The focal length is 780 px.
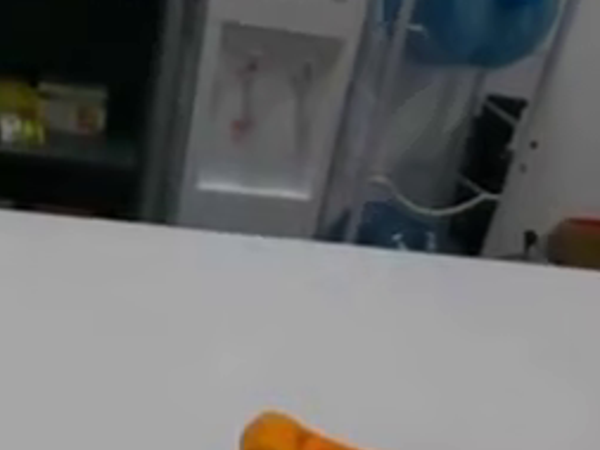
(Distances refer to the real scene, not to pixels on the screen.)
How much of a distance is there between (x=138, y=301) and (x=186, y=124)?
1.127m

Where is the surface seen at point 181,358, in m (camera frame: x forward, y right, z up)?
(0.382, -0.060, -0.067)

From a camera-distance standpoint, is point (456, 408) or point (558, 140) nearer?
point (456, 408)

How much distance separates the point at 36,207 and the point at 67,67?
1.065 ft

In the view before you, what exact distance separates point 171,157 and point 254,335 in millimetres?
1220

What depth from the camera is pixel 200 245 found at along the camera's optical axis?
50.7cm

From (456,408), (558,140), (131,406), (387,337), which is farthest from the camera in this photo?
(558,140)

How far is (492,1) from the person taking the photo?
1446mm

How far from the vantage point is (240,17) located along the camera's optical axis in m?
1.426

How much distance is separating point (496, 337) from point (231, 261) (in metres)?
0.170

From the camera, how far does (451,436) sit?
369mm

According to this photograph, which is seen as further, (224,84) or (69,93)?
(69,93)

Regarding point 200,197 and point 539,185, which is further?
point 539,185

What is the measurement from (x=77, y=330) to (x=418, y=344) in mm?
191

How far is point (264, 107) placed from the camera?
5.024 ft

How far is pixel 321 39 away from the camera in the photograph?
1.490 metres

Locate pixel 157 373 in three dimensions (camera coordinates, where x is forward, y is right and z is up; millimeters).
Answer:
(368, -69, -71)

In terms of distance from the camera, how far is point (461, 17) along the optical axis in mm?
1469

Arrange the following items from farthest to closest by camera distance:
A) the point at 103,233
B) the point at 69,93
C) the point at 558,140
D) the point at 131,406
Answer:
the point at 558,140 > the point at 69,93 > the point at 103,233 > the point at 131,406

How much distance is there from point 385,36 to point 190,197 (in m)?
0.545

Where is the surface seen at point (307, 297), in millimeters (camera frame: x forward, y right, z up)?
(471, 4, -44)

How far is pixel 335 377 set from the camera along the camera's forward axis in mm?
396

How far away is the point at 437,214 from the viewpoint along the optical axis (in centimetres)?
174.2
